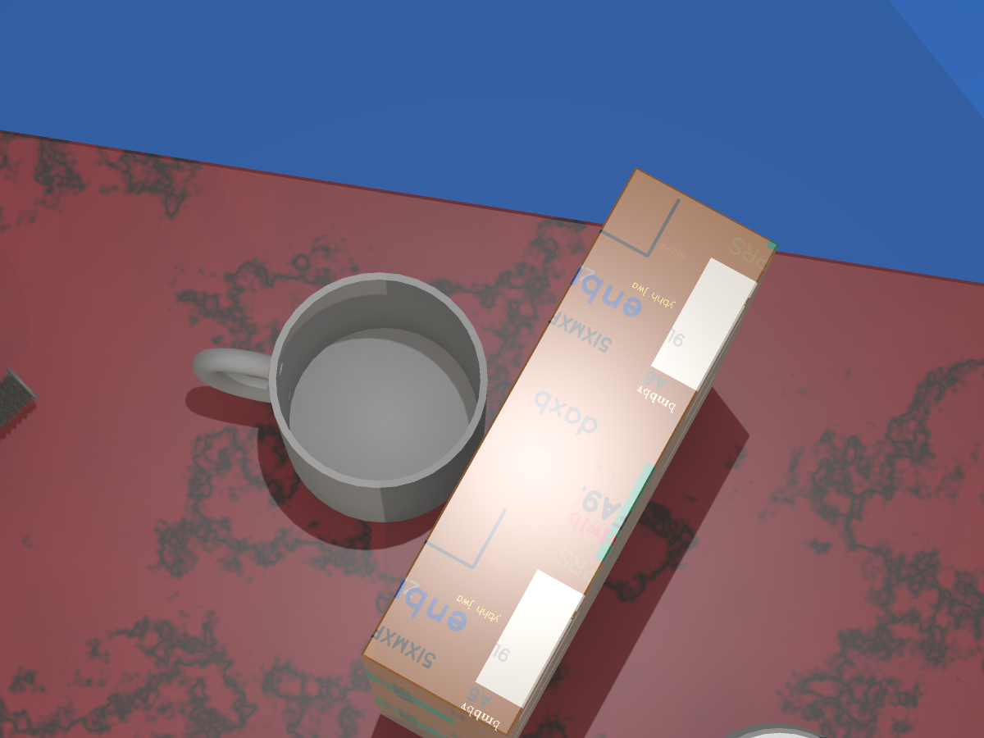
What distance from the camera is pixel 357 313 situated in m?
1.334

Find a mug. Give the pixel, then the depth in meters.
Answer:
[369, 394], 1.368 meters

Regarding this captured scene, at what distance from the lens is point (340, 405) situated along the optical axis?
4.485ft

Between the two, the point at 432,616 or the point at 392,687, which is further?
the point at 392,687

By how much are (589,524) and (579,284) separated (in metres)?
0.085

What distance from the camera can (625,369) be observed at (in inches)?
42.60

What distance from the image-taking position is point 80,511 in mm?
1361

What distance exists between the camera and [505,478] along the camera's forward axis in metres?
1.075

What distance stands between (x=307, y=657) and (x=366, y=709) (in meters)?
0.035

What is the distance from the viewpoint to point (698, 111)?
6.818 ft

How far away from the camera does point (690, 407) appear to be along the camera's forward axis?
1.111 meters

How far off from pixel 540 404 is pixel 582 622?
294 millimetres

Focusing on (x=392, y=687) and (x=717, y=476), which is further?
(x=717, y=476)

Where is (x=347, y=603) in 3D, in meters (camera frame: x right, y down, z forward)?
(-0.063, 0.103, 1.355)

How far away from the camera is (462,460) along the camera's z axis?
1.291m

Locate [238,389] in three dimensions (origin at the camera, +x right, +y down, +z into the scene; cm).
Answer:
(-11.0, 0.9, 133.9)

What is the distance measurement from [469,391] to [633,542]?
9.8 cm

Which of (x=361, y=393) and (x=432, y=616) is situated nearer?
(x=432, y=616)
